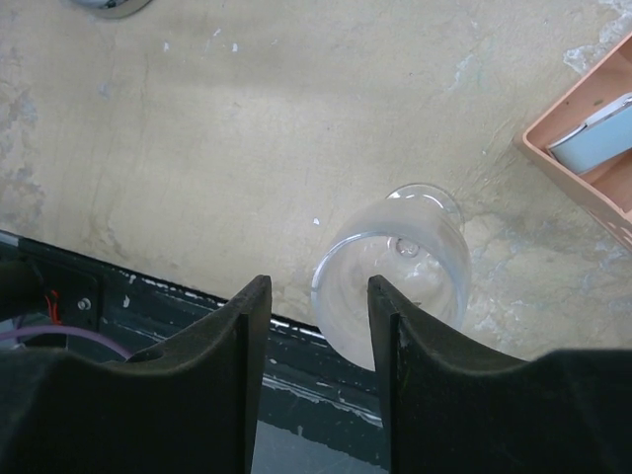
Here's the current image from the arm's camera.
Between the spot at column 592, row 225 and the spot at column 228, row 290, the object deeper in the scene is the spot at column 228, row 290.
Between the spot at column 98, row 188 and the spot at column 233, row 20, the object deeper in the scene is the spot at column 98, row 188.
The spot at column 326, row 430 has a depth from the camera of 368 mm.
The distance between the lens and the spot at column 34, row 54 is 398 mm.
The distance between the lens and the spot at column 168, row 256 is 396 mm.
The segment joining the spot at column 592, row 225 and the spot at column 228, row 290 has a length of 310 mm.
